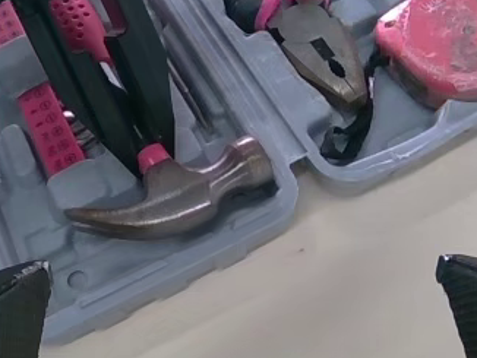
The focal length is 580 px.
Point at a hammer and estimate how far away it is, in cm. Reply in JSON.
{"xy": [176, 196], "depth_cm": 21.9}
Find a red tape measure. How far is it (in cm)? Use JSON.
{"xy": [460, 32], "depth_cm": 22.7}
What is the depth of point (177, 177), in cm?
21.5
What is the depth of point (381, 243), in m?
0.22
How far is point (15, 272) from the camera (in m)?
0.09
